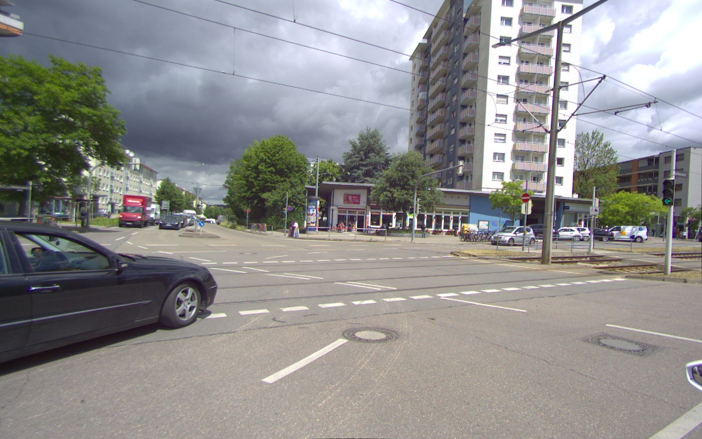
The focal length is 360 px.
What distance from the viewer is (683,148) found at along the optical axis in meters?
68.5

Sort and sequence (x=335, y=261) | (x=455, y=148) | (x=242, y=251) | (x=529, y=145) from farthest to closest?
(x=455, y=148)
(x=529, y=145)
(x=242, y=251)
(x=335, y=261)

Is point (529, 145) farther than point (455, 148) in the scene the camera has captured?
No

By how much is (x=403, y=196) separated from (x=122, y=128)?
25.5 metres

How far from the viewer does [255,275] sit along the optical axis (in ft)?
30.0

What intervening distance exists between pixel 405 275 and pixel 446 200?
136 feet

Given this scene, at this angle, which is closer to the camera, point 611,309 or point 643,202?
point 611,309

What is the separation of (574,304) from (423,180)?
3249cm

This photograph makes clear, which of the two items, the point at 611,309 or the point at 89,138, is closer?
the point at 611,309

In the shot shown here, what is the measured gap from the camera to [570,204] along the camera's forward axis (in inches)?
2042

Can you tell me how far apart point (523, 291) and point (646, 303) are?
2.28 meters

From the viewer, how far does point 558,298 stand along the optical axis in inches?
297

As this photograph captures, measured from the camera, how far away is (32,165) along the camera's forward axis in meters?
21.3

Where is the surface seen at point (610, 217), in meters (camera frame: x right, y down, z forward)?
(32.74, -0.52, 45.90)

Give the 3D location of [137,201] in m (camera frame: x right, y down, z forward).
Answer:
(-22.03, -2.02, 36.70)

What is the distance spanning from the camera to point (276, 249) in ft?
54.2

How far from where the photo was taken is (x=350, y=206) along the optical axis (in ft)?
163

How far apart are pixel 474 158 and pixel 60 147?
49.7 meters

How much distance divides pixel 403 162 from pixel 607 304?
108 feet

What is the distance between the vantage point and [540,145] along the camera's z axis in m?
53.6

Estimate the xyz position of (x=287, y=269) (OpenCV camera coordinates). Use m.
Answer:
(-1.92, 1.32, 10.48)

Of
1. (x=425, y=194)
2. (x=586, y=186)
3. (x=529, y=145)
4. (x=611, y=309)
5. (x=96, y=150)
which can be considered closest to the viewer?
(x=611, y=309)

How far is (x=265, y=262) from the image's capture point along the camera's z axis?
38.7 feet
